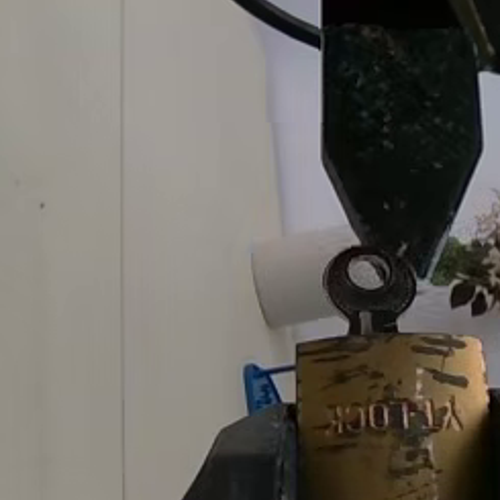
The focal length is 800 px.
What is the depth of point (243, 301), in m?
0.61
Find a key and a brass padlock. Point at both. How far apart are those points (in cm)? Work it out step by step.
Key: at (370, 288), depth ≈ 11.1 cm
Brass padlock: at (390, 425), depth ≈ 9.5 cm
Difference in the image plane ≈ 1.7 cm
Depth difference = 11.1 − 9.5 = 1.6 cm
Straight-line distance = √(difference in the image plane² + depth difference²) = √(1.7² + 1.6²) = 2.3 cm
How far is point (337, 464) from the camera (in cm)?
9.5
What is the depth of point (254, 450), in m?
0.09
